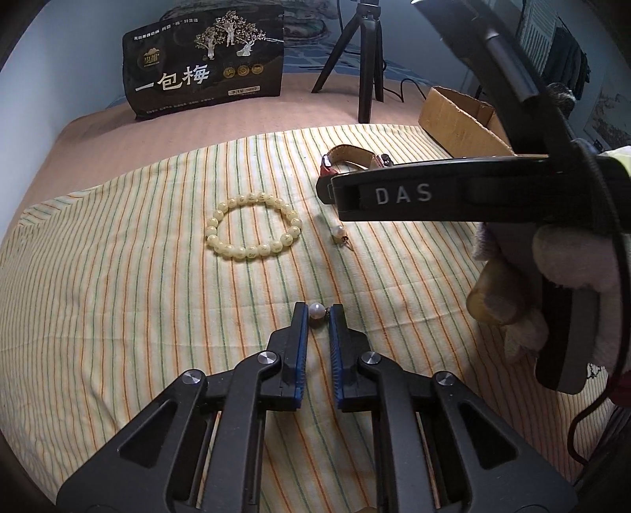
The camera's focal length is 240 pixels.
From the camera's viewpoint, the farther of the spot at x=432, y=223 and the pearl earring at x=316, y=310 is the spot at x=432, y=223.
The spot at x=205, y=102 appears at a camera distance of 27.4 centimeters.
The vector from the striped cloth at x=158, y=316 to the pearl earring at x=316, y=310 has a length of 8.9 centimeters.
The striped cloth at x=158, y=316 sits 11.1 centimeters from the camera.
